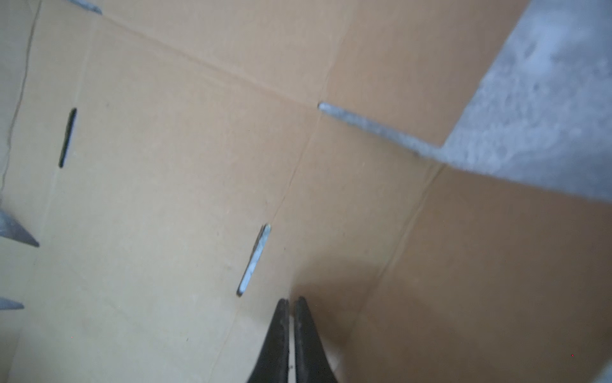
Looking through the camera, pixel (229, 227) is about 0.110 m away.
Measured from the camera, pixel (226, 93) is 0.106 m away.
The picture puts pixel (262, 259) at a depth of 0.106 m.
